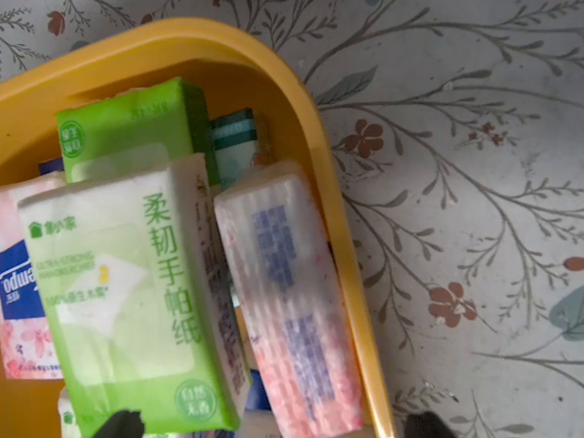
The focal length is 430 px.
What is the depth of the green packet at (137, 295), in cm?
12.2
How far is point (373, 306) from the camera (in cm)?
19.9
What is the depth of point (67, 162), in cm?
16.1
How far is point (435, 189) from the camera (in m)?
0.187
